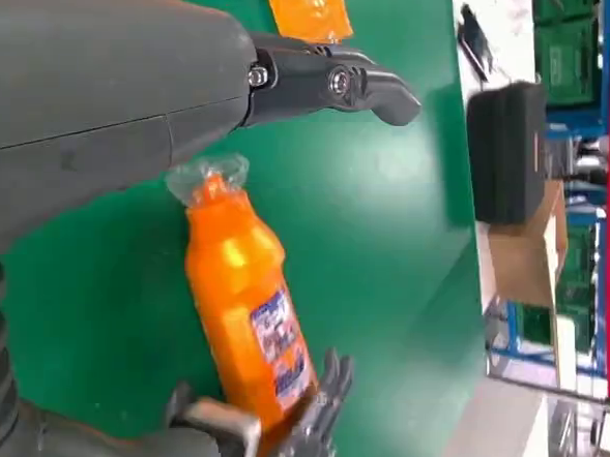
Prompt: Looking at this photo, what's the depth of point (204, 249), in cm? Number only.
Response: 32.9

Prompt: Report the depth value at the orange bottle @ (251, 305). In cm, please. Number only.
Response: 33.7

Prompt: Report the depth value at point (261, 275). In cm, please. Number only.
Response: 34.0

